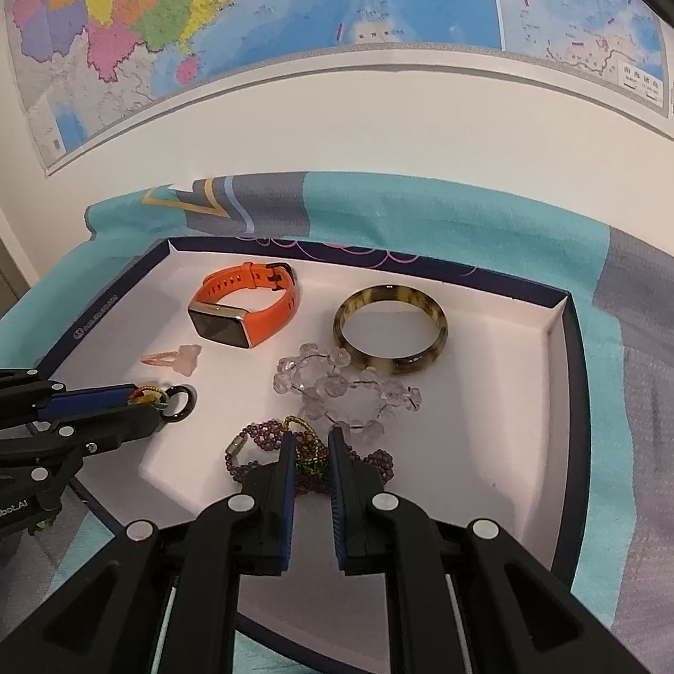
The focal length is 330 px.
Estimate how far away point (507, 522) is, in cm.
10.0
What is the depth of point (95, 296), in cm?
26.9
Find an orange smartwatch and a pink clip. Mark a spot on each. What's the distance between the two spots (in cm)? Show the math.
Orange smartwatch: at (216, 322), depth ≈ 17.6 cm
Pink clip: at (181, 360), depth ≈ 18.2 cm
Offset across the image ≈ 3.2 cm
Depth offset = 18.2 − 17.6 = 0.6 cm
Distance = √(offset across the image² + depth offset²) = √(3.2² + 0.6²) = 3.3 cm
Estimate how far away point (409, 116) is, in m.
0.184
